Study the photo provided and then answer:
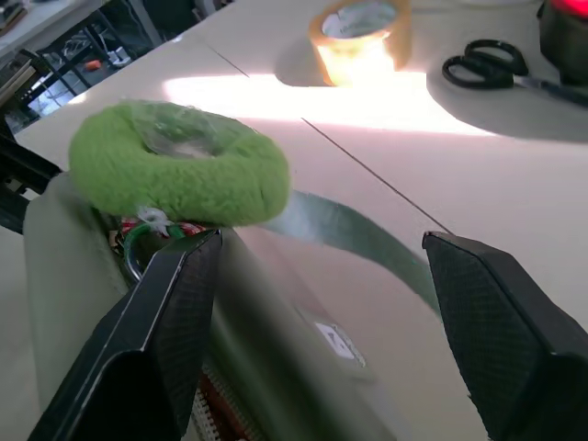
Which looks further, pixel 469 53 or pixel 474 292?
pixel 469 53

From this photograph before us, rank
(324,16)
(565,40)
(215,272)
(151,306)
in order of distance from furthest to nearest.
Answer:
(324,16)
(565,40)
(215,272)
(151,306)

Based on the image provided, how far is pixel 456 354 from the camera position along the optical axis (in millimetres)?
83

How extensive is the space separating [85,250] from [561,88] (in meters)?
0.35

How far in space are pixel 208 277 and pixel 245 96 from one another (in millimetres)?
375

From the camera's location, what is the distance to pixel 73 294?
4.02 inches

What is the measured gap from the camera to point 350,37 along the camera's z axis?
39.3cm

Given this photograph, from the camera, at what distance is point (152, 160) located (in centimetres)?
10.5

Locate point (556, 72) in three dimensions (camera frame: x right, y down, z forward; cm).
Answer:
(22.5, -12.5, 30.5)

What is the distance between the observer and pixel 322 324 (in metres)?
0.23

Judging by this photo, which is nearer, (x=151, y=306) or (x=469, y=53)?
(x=151, y=306)

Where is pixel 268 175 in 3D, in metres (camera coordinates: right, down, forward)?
(-0.006, -0.013, 0.109)

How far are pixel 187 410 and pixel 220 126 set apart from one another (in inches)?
3.57

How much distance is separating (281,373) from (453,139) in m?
0.26

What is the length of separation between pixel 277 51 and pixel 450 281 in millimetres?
442

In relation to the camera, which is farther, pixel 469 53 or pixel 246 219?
pixel 469 53

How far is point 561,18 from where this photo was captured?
270 mm

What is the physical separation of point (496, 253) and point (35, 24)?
141.9 cm

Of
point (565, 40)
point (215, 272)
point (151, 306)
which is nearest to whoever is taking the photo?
point (151, 306)

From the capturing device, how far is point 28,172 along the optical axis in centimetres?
18.4

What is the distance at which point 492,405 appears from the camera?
69 mm

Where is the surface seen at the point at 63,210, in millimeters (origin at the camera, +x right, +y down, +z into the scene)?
(-74, -3, 118)

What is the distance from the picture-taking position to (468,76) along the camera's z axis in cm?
33.3
